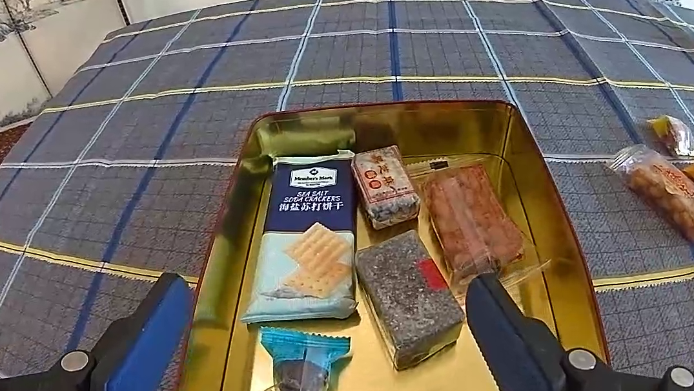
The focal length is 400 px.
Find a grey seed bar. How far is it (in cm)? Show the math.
Position in the image: (409, 300)
Edge pixels: (373, 313), (446, 284)
Size in pixels = √((446 − 373)² + (313 − 284)²) = 79 px
Physical size ≈ 3.8 cm
Distance = focal length × physical size ÷ size in pixels = 400 × 3.8 ÷ 79 = 19.2 cm
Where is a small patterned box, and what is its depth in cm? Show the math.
Position in the image: (387, 187)
Edge pixels: (361, 194), (408, 179)
Size in pixels = √((408 − 361)² + (194 − 179)²) = 49 px
Physical size ≈ 3.0 cm
Distance = focal length × physical size ÷ size in pixels = 400 × 3.0 ÷ 49 = 24.5 cm
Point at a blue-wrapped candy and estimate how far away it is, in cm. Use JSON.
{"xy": [296, 384], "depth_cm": 15.5}
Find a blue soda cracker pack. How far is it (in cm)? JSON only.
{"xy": [309, 242], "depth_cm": 22.4}
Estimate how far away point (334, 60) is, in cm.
40.6
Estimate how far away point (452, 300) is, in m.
0.17
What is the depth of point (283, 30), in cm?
48.3
